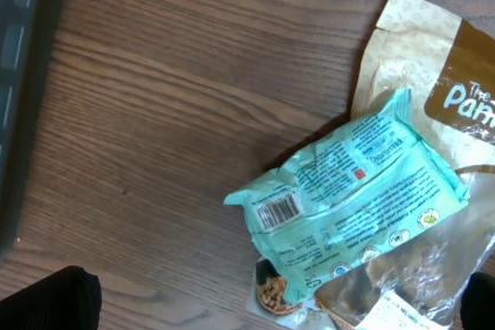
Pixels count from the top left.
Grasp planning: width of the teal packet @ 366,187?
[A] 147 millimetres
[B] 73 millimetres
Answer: B
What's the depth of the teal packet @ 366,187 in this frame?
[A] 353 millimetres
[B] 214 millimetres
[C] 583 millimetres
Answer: B
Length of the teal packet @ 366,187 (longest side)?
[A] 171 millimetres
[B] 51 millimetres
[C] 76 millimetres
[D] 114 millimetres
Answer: D
